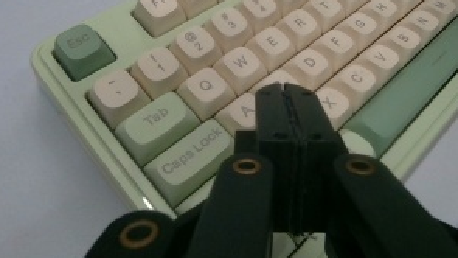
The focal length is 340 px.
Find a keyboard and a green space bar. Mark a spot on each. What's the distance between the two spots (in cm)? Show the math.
Keyboard: pixel (314, 11), depth ≈ 16.6 cm
Green space bar: pixel (393, 106), depth ≈ 14.1 cm
Gap in the image plane ≈ 5.4 cm
Depth gap = 16.6 - 14.1 = 2.5 cm
Straight-line distance = sqrt(gap in the image plane^2 + depth gap^2) = sqrt(5.4^2 + 2.5^2) = 6.0 cm
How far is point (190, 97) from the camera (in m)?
0.13
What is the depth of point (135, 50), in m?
0.15
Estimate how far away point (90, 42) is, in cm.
13.5
